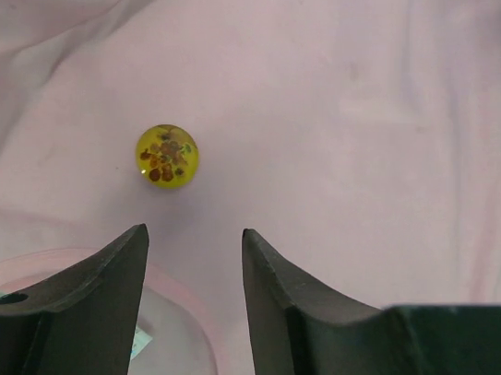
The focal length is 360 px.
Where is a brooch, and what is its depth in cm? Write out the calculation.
Position in the image: (167, 156)
Edges: (167, 124), (167, 188)
Apparent span = 188 - 124 = 64 px
Physical span ~ 4.2 cm
Depth = focal length * physical span / apparent span = 360 * 4.2 / 64 = 23.6 cm
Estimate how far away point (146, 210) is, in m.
0.245
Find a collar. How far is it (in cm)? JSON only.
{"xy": [191, 310], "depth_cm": 25.1}
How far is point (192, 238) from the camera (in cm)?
25.3
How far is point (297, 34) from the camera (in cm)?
28.0
